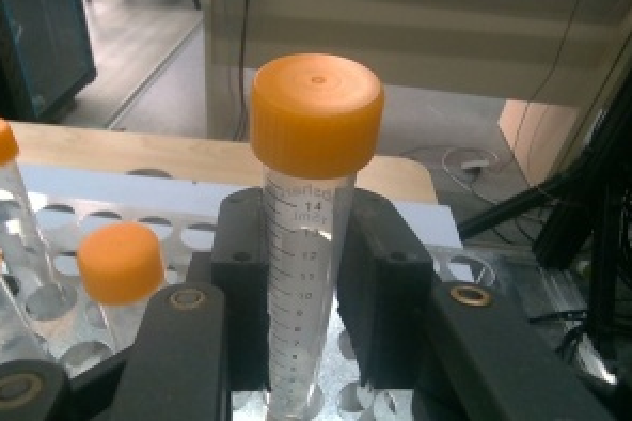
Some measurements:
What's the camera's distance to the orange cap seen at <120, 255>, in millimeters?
115 mm.
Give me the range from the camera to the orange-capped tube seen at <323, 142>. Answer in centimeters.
6.9 cm.
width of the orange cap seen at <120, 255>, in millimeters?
19 mm.
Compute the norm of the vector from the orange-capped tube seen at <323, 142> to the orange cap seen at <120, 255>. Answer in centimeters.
6.7 cm.
